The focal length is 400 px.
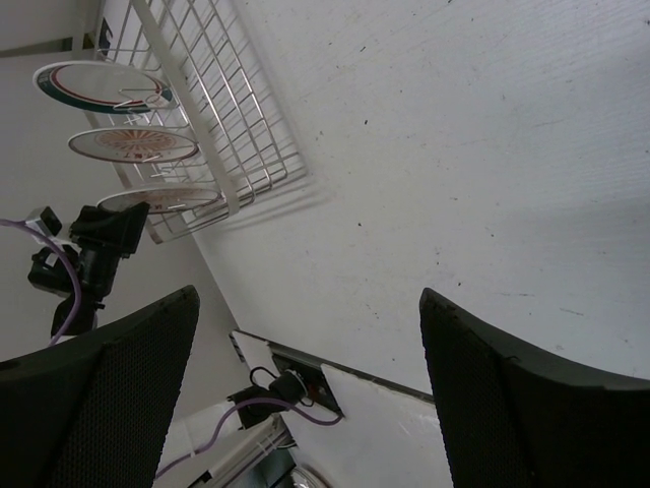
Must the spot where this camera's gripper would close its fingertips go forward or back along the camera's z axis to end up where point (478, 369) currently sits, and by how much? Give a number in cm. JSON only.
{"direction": "back", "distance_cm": 5.8}

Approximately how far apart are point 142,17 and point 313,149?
20.3 cm

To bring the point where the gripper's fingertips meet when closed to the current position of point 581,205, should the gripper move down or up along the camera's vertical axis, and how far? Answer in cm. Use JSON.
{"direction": "up", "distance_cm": 4.6}

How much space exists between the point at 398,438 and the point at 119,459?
1.934 feet

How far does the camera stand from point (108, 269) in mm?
652

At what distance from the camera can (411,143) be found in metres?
0.34

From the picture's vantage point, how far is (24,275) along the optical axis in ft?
2.59

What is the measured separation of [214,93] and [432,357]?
0.52m

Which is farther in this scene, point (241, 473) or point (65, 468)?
point (241, 473)

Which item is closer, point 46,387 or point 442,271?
point 46,387

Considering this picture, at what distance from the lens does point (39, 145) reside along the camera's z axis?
0.81 m

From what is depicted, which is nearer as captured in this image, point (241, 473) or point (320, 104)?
point (320, 104)

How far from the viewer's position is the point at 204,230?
832 mm

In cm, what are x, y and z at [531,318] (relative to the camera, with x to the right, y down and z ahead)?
(17.4, 5.8, 33.3)

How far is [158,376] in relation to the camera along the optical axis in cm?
11.3

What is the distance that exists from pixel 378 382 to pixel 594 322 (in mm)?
341

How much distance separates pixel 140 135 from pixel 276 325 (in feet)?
1.35

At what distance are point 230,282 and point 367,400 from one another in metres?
0.40

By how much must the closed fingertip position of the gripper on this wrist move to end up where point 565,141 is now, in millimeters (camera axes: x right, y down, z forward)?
(160, -86, 102)

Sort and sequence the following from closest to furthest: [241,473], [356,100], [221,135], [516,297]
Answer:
[516,297], [356,100], [221,135], [241,473]

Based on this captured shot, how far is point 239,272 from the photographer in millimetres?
798

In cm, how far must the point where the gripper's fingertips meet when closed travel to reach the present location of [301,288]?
47.7

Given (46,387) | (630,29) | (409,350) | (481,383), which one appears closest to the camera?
(46,387)

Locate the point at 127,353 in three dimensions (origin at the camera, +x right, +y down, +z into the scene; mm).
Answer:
(-48, 25, 95)

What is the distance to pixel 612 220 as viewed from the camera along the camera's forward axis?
0.25m

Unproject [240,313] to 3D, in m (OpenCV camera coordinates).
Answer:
(-0.196, 0.146, 0.914)

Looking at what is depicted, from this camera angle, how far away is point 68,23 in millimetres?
753
